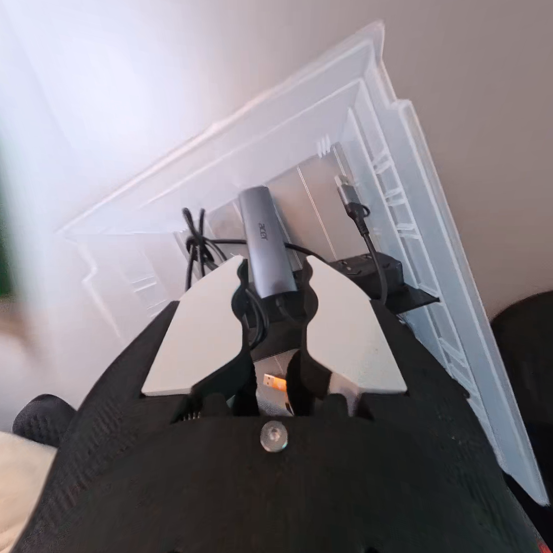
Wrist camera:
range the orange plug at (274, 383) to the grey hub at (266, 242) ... 17 cm
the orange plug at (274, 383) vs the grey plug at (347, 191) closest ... the grey plug
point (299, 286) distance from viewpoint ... 17 cm
